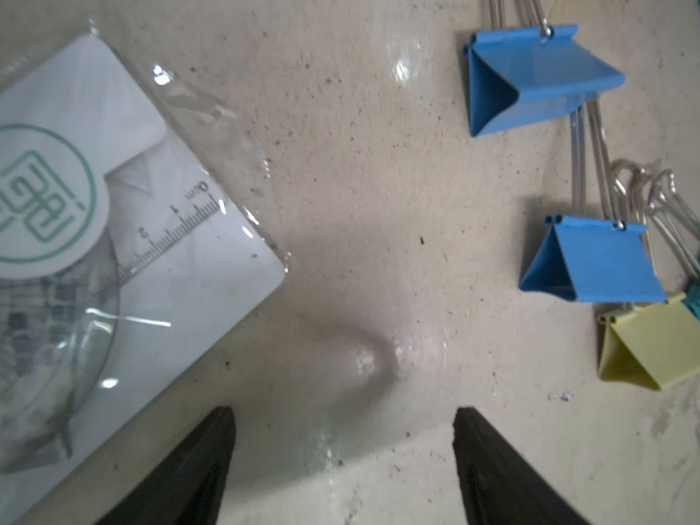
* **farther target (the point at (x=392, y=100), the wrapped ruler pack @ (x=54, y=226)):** the point at (x=392, y=100)
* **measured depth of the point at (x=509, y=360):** 4.8 inches
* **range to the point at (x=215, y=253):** 3.4 inches
